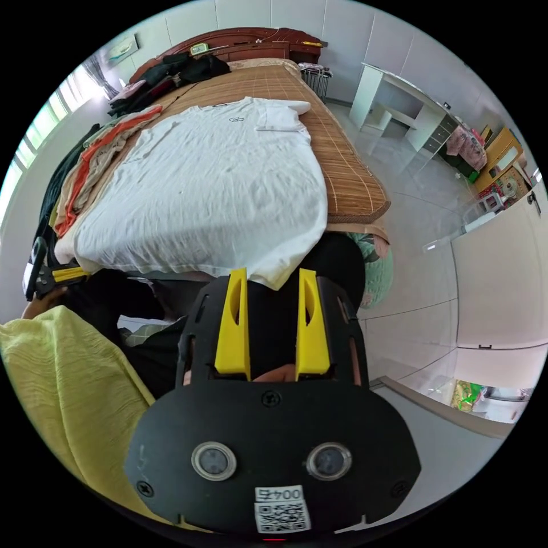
### Tell me if pixel <169, 298> is farther away than pixel <398, 236>.
no

### Tell me: pixel <160, 173> or pixel <390, 177>, which is nearer the camera?
pixel <160, 173>

### Is the separation between pixel <389, 345> and the camera under 1200 mm?
yes

### What's the depth of pixel <319, 173> in this frame? Roughly is fine.
224 mm

### How far does pixel <368, 156> lie from the point of view of this shot? Roughly is fine.
1058 mm

